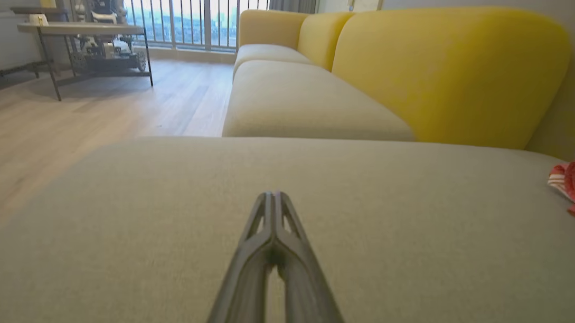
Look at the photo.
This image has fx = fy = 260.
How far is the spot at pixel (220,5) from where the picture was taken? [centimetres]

355.8 cm.

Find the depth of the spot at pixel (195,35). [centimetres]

366.9 cm.

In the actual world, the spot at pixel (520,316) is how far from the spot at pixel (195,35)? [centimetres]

422.8 cm.

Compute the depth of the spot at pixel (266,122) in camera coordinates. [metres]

0.699 m.

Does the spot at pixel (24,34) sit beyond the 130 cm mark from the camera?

Yep.

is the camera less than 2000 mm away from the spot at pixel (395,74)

Yep.

